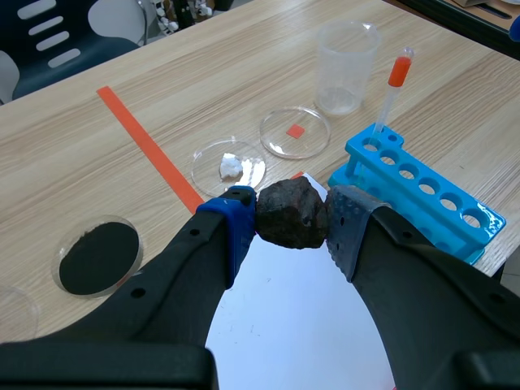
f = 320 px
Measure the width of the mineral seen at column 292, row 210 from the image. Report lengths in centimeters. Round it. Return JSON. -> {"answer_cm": 3}
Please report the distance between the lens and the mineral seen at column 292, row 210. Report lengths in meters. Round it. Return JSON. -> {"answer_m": 0.13}
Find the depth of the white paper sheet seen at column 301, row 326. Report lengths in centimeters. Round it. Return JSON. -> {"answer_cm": 29}
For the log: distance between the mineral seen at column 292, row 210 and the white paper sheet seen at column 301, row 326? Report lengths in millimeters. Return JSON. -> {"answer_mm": 195}
